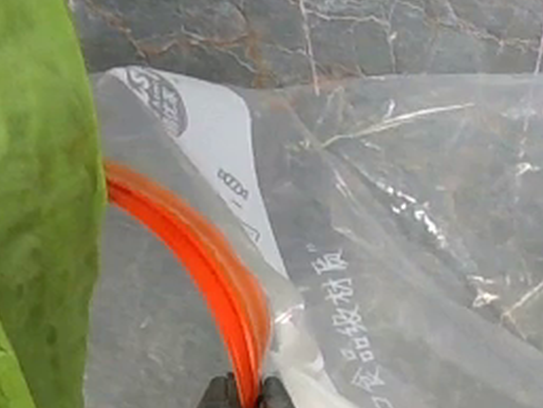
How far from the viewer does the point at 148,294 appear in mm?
281

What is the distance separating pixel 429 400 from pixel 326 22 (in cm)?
13.2

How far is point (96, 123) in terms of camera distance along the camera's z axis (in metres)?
0.136

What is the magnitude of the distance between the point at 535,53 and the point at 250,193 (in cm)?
10.6

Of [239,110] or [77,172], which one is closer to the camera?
[77,172]

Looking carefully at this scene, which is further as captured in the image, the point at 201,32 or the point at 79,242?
the point at 201,32

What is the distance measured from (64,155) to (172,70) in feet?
0.518

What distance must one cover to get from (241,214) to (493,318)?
9.2 cm

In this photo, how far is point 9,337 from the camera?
12.9 cm

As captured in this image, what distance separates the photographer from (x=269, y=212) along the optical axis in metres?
0.282

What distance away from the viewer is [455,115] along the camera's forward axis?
28.3cm

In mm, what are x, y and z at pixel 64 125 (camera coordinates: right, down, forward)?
(-33, -12, 131)

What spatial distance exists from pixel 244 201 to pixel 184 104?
0.038 metres

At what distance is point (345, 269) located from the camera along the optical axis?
11.00 inches

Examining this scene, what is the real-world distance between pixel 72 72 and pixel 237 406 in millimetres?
58

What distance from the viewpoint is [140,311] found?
0.281 meters

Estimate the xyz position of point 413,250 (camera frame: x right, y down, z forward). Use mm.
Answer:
(48, 16, 280)

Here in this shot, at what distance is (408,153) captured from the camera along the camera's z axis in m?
0.282

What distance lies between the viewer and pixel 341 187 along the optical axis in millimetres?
282

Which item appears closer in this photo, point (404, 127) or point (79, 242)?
point (79, 242)

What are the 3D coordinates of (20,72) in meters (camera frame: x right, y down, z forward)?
(-0.038, -0.020, 0.126)
